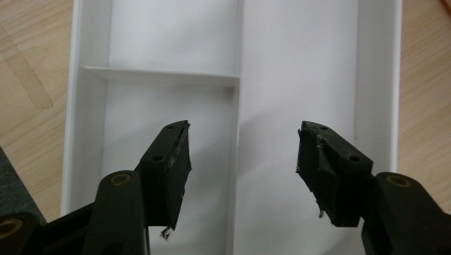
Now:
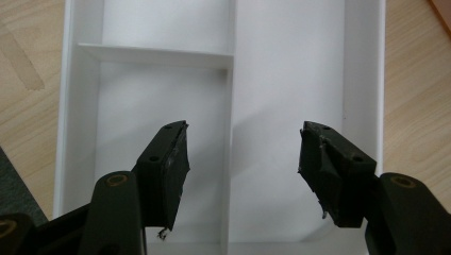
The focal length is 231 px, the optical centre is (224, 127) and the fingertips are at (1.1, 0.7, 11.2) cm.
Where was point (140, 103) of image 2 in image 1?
[146, 119]
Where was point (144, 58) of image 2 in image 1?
[149, 78]
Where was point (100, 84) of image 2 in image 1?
[107, 102]
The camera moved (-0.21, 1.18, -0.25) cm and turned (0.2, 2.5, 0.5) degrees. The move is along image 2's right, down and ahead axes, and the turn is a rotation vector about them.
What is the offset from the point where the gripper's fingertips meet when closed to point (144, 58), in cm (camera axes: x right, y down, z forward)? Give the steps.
Match in image 1: (149, 78)
Lens distortion: small
Without the rotation = (149, 78) rotated by (-0.2, -2.5, -0.5) degrees = (137, 79)
Parallax in y = 79 - 58 = 21 px
Pixels from centre = 79 - 127 = -48 px
Depth = (focal length * move down - pixels from centre * move ahead) / parallax = (231 * 1.18 - (-48) * (-0.25)) / 21 = (272.58 - 12) / 21 = 260.58 / 21 = 12.4 cm
Right of the camera = (x - centre x) * depth / focal length = (144 - 224) * 12.4 / 231 = -4.3 cm
Down from the camera = (y - centre y) * depth / focal length = (58 - 127) * 12.4 / 231 = -3.7 cm
From the fingertips = (right, down, depth) - fingertips = (-4.3, -3.7, 12.4) - (1.1, 0.7, 11.2) = (-5.4, -4.4, 1.2) cm
Between the fingers? no
